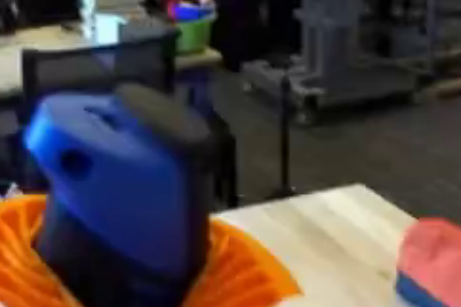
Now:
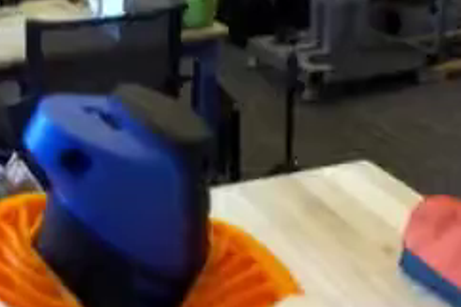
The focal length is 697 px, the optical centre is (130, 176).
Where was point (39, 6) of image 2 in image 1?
[34, 36]
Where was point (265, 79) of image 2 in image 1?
[259, 104]
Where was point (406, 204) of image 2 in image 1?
[401, 228]
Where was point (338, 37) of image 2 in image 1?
[330, 60]
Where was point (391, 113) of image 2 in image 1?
[385, 134]
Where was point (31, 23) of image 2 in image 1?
[27, 53]
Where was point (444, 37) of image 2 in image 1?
[435, 58]
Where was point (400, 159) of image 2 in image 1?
[395, 182]
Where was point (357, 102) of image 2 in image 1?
[351, 123]
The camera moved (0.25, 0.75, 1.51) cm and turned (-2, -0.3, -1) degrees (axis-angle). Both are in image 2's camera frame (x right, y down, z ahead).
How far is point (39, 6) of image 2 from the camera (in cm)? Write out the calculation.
Same point in image 1: (34, 36)
Lens distortion: small
With the camera's turn undone = (34, 36) rotated by (2, 0.3, 1) degrees = (40, 9)
Shift in y = 9 - 6 = 3 px, too small to triangulate
Estimated depth: about 279.1 cm
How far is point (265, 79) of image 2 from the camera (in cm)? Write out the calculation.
Same point in image 1: (259, 104)
Lens distortion: small
With the camera's turn undone = (259, 104) rotated by (2, 0.3, 1) degrees = (265, 82)
Shift in y = 82 - 79 = 3 px, too small to triangulate
Estimated depth: about 462.2 cm
